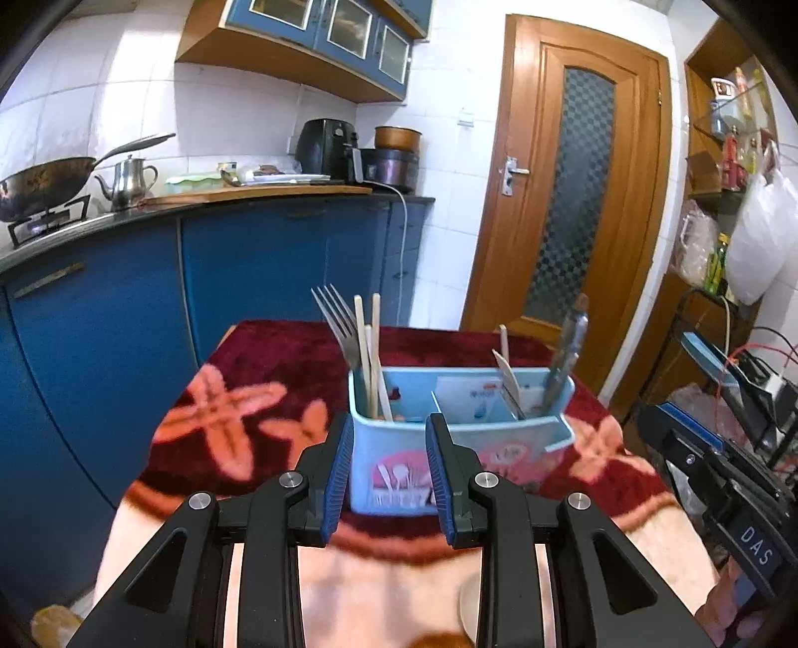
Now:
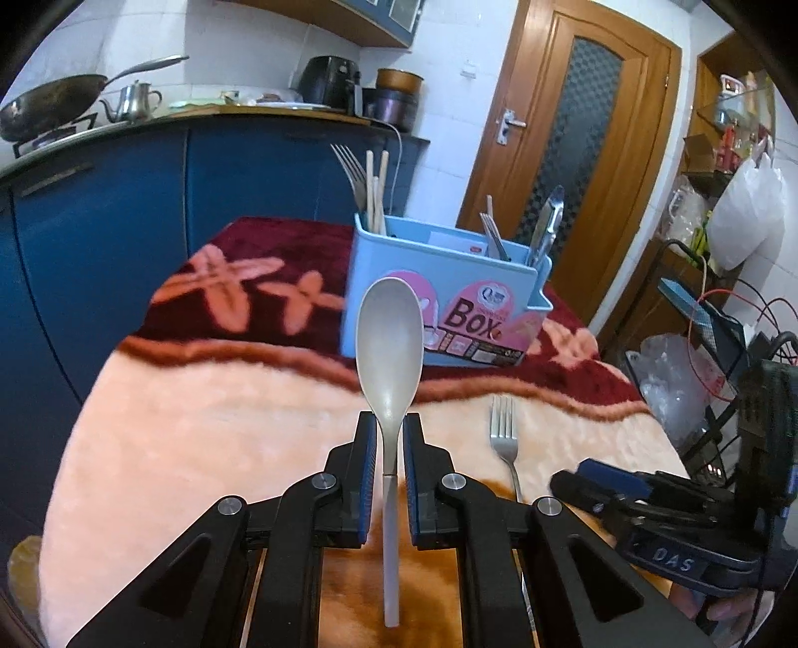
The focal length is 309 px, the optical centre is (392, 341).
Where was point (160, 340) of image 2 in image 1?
[166, 493]
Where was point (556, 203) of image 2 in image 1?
[579, 317]
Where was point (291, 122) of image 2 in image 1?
[288, 202]
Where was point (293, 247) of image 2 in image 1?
[296, 366]
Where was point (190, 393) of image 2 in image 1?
hidden
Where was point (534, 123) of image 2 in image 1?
[537, 168]
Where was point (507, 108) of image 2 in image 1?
[508, 155]
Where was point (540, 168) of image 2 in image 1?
[548, 216]
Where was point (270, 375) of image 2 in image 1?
hidden
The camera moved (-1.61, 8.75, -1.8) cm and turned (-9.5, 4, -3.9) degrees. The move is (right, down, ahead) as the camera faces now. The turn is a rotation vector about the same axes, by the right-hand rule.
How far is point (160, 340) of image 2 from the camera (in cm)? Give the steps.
Match in image 1: (166, 493)
Lens distortion: too large to triangulate
Depth: about 21.3 cm
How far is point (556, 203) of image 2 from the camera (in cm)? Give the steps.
Match in image 1: (579, 317)
Lens distortion: too large to triangulate
Depth: about 25.1 cm
